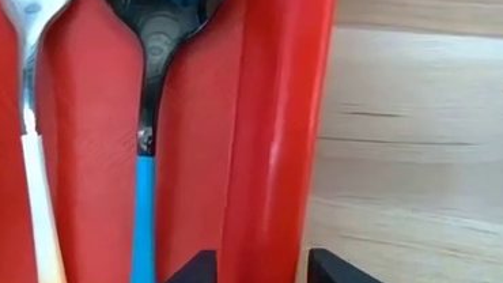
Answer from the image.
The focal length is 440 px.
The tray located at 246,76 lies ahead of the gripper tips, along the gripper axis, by 2.2 centimetres.
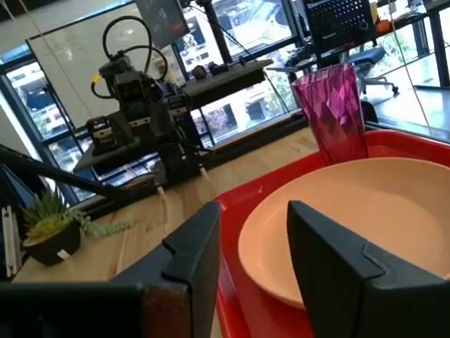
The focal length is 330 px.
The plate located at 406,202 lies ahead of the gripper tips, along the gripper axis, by 24.4 centimetres.
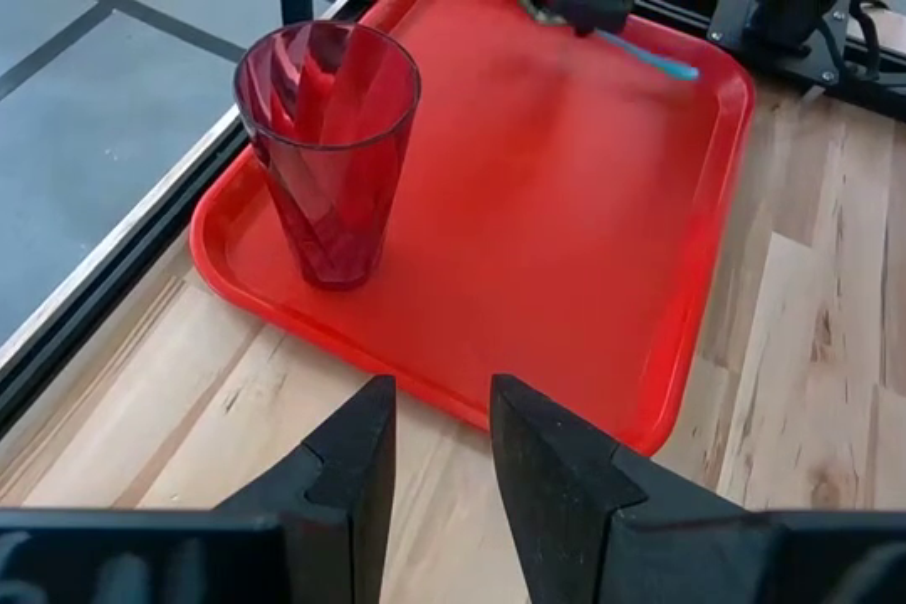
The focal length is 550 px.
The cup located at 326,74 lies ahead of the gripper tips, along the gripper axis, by 22.9 centimetres.
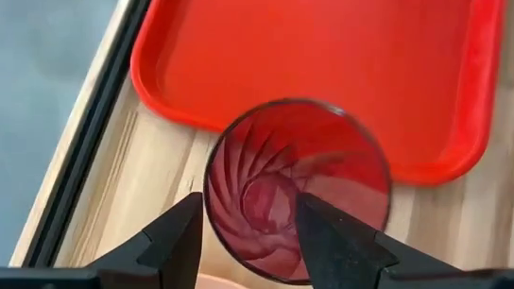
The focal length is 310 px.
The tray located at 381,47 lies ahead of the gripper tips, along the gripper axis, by 24.9 centimetres.
